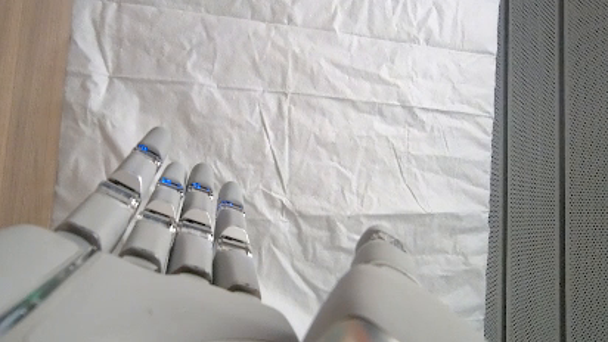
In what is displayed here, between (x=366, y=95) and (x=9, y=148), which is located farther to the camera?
(x=366, y=95)

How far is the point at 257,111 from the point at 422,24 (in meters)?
0.392

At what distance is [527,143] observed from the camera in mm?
1510

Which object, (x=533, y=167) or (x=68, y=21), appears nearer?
(x=68, y=21)

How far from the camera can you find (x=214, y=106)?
537mm

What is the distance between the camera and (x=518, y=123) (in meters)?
1.549

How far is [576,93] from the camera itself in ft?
4.566

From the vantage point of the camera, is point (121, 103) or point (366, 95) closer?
point (121, 103)

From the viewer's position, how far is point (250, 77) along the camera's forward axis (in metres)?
0.569

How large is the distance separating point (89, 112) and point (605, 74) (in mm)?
1579

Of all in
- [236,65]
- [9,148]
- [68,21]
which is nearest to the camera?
[9,148]

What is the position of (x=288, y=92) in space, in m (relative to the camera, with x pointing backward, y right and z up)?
(-0.597, -0.033, 0.128)

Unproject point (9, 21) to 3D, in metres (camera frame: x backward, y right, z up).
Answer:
(-0.267, -0.273, 0.130)

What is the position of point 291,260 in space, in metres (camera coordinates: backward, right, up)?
(-0.574, -0.026, -0.147)

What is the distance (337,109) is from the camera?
0.636 m

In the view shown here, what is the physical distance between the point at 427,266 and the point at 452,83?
13.76 inches

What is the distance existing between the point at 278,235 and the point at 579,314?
124.3 cm

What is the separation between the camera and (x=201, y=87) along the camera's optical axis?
0.530 meters

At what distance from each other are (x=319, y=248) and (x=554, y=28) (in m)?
1.395

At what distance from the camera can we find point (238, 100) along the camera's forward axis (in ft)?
1.822

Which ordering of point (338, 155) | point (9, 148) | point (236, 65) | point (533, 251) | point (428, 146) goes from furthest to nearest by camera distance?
point (533, 251), point (428, 146), point (338, 155), point (236, 65), point (9, 148)

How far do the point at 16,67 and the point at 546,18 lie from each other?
1756 millimetres

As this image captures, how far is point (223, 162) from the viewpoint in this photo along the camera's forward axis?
1.754ft
